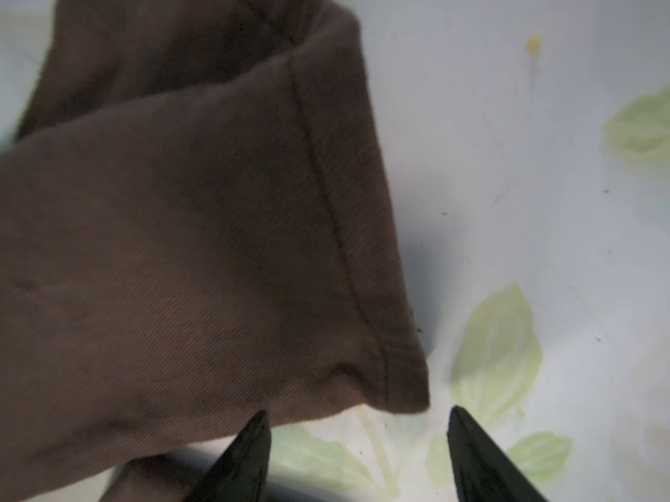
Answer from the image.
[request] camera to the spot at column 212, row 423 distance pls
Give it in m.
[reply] It's about 0.115 m away.
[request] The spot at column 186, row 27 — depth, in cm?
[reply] The spot at column 186, row 27 sits about 9.3 cm away.
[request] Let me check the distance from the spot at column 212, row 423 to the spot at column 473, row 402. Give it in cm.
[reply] It comes to 10.4 cm.
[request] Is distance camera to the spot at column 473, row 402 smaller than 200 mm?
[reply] yes
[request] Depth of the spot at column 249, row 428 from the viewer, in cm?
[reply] Maybe 8.3 cm.
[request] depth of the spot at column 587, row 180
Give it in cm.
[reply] About 8.6 cm.
